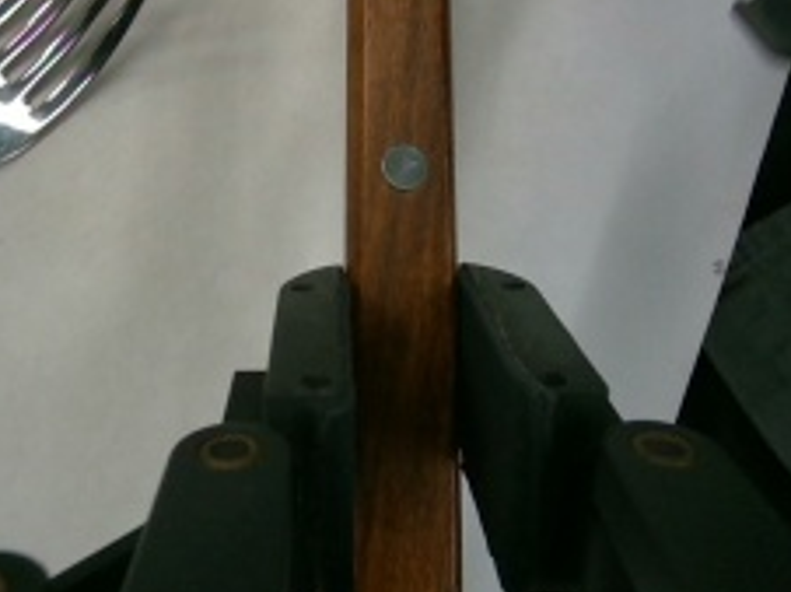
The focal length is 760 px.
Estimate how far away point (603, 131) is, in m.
0.16
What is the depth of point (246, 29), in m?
0.15
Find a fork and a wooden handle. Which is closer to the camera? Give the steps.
Fork: at (12, 75), depth ~ 14.4 cm
Wooden handle: at (397, 162), depth ~ 9.0 cm
Compare the depths: 9.0 < 14.4
Closer: wooden handle
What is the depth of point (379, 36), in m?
0.09
